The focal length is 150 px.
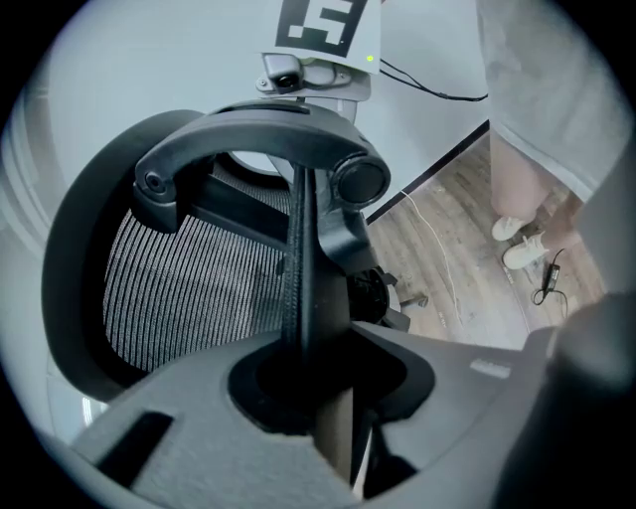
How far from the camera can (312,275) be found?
0.269 ft

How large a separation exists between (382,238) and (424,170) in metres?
0.670

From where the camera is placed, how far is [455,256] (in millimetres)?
775

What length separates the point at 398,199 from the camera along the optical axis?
46.76 inches

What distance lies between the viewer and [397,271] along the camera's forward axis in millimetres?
1108

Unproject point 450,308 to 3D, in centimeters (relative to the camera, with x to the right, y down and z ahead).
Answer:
(81.7, 34.2, 73.4)

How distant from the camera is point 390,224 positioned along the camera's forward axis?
4.094 ft

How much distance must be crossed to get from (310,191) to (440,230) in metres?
1.169

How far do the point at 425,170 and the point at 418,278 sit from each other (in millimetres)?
846

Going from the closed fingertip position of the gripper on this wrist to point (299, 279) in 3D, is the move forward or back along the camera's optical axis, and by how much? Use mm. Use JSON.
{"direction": "back", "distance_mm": 29}

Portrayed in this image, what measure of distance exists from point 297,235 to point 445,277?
3.636 ft

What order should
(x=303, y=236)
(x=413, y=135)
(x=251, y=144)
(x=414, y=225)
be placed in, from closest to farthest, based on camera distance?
(x=251, y=144) → (x=303, y=236) → (x=413, y=135) → (x=414, y=225)

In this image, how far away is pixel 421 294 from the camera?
91.0cm

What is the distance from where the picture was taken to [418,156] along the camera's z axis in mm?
855

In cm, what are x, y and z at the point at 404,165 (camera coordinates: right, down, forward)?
(62.0, -65.0, 91.9)

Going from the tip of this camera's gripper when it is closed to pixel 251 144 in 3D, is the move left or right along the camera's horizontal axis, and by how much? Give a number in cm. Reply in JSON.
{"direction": "left", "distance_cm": 4.0}

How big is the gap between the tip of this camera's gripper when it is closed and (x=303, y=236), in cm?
7.0

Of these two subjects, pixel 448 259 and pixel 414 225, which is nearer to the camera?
pixel 448 259

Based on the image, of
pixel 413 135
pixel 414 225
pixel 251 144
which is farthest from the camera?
pixel 414 225

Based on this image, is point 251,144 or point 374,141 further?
point 374,141

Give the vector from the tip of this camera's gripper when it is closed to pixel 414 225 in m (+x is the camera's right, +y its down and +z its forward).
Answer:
(0.735, -0.282, 0.944)

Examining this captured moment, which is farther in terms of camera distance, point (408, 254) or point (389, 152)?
point (408, 254)

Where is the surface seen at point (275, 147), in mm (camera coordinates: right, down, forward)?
(-21, -51, 61)

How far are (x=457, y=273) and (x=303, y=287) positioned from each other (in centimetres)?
110.4

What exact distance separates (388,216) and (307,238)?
4.558ft

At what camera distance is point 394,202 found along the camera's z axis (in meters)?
1.211

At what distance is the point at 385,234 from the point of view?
1.269 metres
